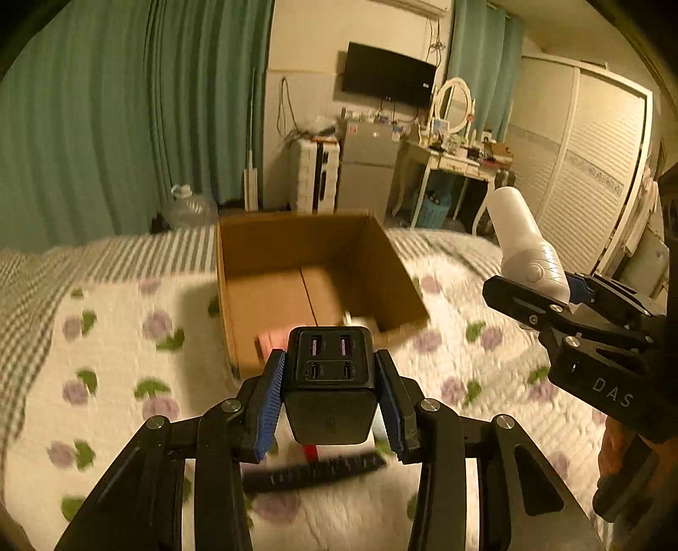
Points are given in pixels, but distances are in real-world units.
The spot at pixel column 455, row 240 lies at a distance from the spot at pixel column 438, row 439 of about 56.3 cm.
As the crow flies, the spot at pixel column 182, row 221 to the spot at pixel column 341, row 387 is 146.9 cm.
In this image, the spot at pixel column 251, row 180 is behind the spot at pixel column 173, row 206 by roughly 60.0 cm.
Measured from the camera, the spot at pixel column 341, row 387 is 9.7 cm away.
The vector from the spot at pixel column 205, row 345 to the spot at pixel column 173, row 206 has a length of 125.7 cm.
